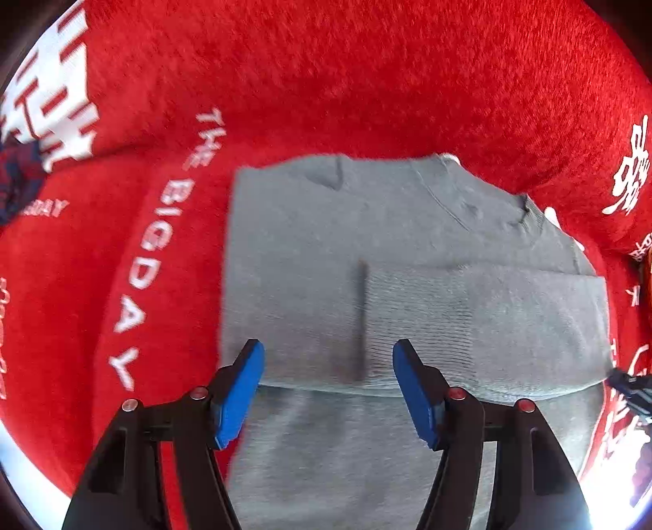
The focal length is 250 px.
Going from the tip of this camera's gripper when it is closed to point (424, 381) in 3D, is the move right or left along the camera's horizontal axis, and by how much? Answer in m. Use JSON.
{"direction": "right", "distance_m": 0.037}

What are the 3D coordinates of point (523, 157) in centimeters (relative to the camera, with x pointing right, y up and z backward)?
(21.0, 13.0, -18.6)

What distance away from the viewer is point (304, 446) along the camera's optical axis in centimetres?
11.9

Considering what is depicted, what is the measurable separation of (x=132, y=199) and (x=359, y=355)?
270 millimetres

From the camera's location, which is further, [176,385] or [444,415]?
[176,385]

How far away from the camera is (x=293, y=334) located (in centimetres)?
13.7

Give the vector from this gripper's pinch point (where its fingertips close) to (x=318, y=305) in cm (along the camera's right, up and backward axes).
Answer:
(-0.5, 1.8, -1.5)

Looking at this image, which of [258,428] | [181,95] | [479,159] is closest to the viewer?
[258,428]

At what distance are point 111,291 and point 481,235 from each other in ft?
1.109

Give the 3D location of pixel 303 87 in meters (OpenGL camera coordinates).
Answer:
(-0.020, 0.160, -0.167)

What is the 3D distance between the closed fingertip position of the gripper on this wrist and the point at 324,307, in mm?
23

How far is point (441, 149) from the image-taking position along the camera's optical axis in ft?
0.702

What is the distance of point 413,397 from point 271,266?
10.8 centimetres

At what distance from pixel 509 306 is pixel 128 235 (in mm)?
345

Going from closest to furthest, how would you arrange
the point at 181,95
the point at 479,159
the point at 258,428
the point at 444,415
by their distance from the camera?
the point at 444,415, the point at 258,428, the point at 181,95, the point at 479,159

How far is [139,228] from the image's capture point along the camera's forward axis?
0.619 ft

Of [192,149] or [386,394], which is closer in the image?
[386,394]

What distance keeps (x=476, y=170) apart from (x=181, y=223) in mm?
300

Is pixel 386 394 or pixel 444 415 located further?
pixel 386 394

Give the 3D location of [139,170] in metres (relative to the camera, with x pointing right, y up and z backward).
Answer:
(-0.218, 0.124, -0.211)

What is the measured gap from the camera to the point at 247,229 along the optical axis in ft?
0.524

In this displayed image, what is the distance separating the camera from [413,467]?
119 mm

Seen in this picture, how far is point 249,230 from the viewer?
0.160 m

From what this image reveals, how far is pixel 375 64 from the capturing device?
0.139 meters

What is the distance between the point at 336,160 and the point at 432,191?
0.289 feet

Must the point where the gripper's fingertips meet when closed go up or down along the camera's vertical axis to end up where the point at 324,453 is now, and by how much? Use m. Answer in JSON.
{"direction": "down", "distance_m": 0.065}

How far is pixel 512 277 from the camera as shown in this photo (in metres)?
0.168
